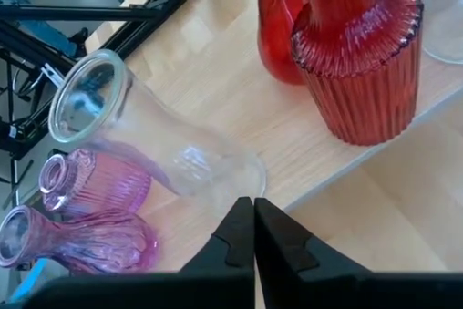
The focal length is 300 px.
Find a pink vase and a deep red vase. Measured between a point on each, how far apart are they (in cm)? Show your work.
Pink vase: at (103, 242), depth ≈ 21.0 cm
Deep red vase: at (356, 36), depth ≈ 12.3 cm
Gap in the image plane ≈ 17.8 cm
Depth gap = 21.0 - 12.3 = 8.7 cm
Total distance = √(gap in the image plane² + depth gap²) = √(17.8² + 8.7²) = 19.8 cm
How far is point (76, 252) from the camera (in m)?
0.198
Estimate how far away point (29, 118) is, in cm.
75.2
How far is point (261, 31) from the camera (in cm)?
21.6
